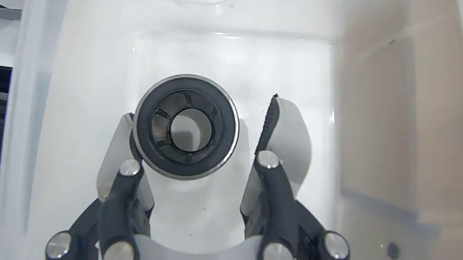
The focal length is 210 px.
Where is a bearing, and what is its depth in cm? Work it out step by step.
Pixel: (148, 129)
Edge pixels: (162, 80), (209, 174)
Apparent size = sqrt((209 - 162)^2 + (174 - 80)^2) = 105 px
True size: about 5.0 cm
Distance = focal length * true size / apparent size = 210 * 5.0 / 105 = 10.0 cm
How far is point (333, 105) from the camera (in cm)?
17.4
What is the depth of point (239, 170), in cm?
16.9
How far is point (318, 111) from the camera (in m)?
0.175
